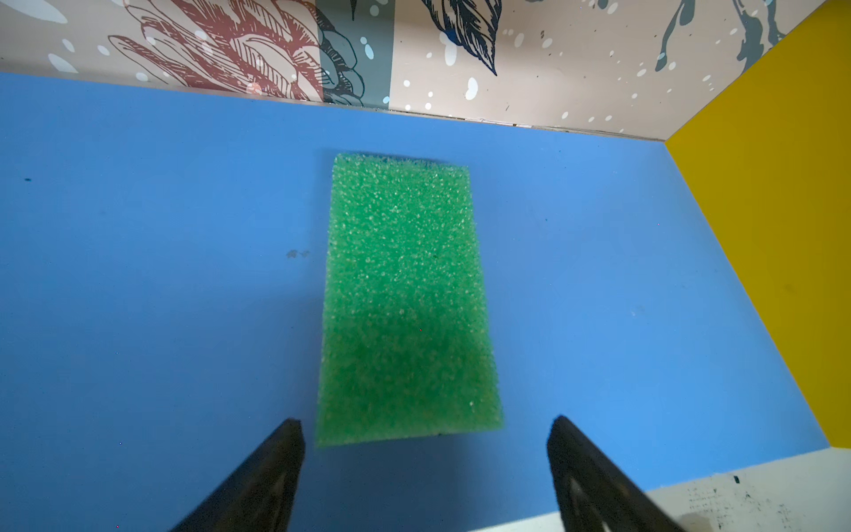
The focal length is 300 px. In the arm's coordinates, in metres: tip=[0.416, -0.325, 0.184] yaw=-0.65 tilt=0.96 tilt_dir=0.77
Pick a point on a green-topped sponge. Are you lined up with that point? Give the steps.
Green-topped sponge: pixel (404, 299)
Spot straight below the gripper: (412, 432)
Error right in the image ≈ -0.004 m
Error up in the image ≈ 0.046 m
Image right, in the arm's axes = (cos(yaw), sin(yaw)) = (cos(-0.65), sin(-0.65)) = (0.796, -0.605)
Image up, in the arm's axes = (-sin(yaw), cos(yaw)) = (0.605, 0.796)
Move = error right × image right + error up × image up = -0.004 × (0.796, -0.605) + 0.046 × (0.605, 0.796) = (0.025, 0.039) m
Goal = tip + move = (0.416, -0.325) + (0.025, 0.039) = (0.441, -0.286) m
Length of the move = √(0.025² + 0.039²) = 0.046 m
Lined up (within 0.02 m)? 0.046 ≥ 0.02, so no
